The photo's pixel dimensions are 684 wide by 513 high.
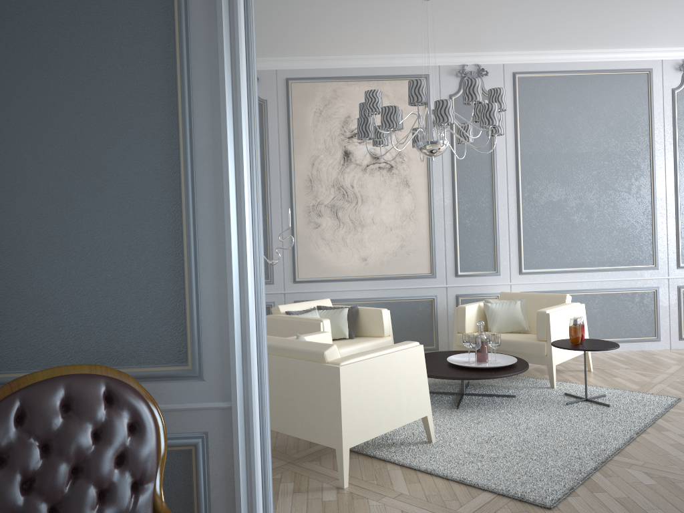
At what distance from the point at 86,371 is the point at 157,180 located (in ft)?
1.80

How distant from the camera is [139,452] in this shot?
151 cm

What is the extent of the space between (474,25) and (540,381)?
9.07ft

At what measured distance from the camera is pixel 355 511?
8.01 ft

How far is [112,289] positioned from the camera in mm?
1677

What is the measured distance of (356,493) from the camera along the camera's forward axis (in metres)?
2.61

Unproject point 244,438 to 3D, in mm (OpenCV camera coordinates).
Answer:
(-280, 555, 1707)

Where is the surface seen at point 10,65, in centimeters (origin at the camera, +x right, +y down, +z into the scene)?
(-93, -51, 166)

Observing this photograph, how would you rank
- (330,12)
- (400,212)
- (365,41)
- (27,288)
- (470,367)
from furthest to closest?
(400,212)
(365,41)
(330,12)
(470,367)
(27,288)

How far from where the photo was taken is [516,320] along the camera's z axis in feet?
15.6

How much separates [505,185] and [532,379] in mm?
1801

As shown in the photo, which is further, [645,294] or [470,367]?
[645,294]

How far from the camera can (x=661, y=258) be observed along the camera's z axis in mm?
5447

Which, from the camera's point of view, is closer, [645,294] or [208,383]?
[208,383]

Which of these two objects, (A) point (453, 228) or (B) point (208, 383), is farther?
(A) point (453, 228)

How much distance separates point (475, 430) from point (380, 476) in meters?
0.81

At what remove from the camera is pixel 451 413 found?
371 cm

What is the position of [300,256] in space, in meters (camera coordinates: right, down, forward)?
(-0.37, 0.09, 5.33)

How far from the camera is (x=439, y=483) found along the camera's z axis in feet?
8.80

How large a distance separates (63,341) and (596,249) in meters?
4.89

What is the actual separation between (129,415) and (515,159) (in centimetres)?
458

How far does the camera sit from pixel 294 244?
5315 mm

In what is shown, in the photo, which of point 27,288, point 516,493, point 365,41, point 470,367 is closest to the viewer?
point 27,288
